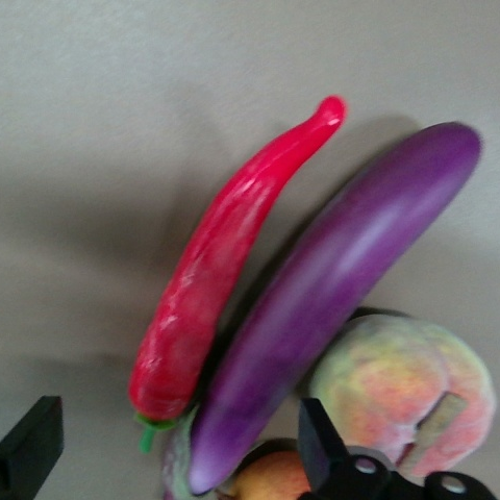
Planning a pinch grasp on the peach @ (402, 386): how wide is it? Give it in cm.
7.7cm.
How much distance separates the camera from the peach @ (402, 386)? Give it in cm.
16.3cm.
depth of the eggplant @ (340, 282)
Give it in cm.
16.5cm.
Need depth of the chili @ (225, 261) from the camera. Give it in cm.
17.2cm.
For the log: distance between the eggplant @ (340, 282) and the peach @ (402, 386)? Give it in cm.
4.9cm.
